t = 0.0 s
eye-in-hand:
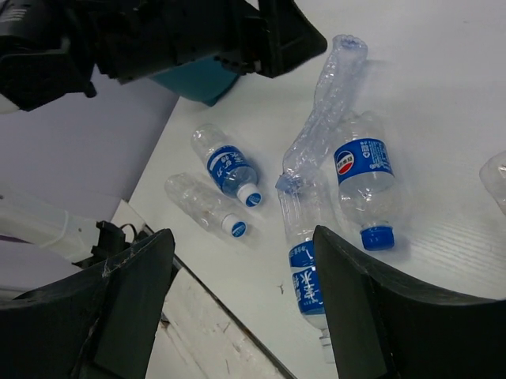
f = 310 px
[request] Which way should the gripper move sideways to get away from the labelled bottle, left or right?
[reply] left
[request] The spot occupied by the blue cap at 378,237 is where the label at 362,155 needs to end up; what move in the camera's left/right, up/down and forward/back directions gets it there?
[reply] right by 0.8 cm, down by 8.1 cm, back by 2.2 cm
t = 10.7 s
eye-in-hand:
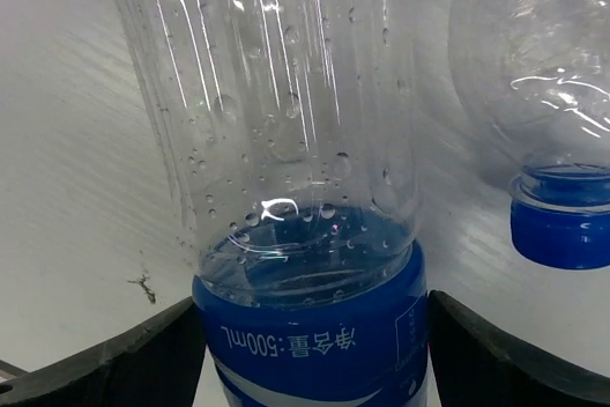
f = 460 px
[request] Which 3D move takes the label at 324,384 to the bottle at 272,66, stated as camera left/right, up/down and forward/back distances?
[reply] left by 1.5 cm, up by 8.4 cm, forward by 2.4 cm
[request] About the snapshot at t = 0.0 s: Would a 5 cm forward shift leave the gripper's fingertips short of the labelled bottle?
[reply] yes
